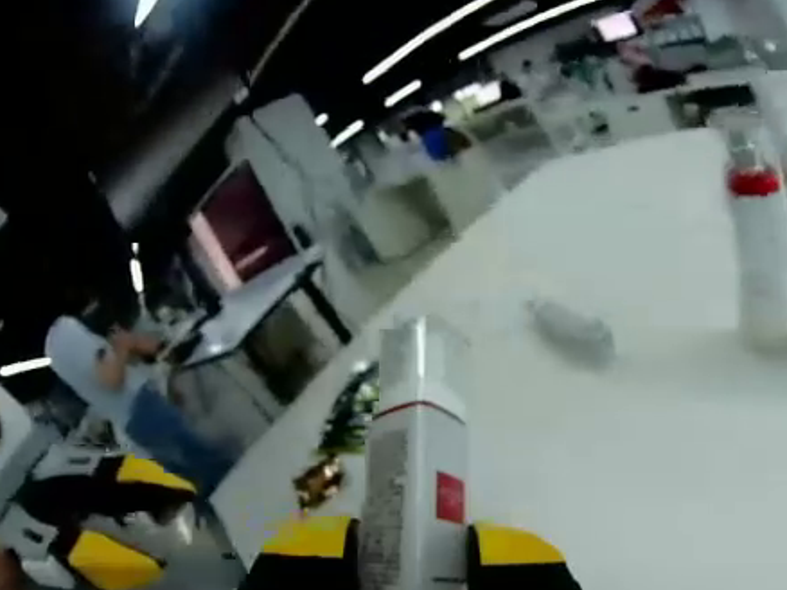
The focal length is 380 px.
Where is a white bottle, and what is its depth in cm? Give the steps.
Pixel: (415, 438)
Opposite edges: (365, 489), (466, 493)
Size in the image = sqrt((466 - 365)^2 + (493 - 489)^2) = 101 px
Physical size ≈ 3.0 cm
Distance from the camera = focal length * physical size / size in the image = 380 * 3.0 / 101 = 11.3 cm
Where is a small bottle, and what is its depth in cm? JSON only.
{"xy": [574, 330], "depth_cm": 29.8}
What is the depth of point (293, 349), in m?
2.200
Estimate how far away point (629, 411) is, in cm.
23.4
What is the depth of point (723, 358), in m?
0.212
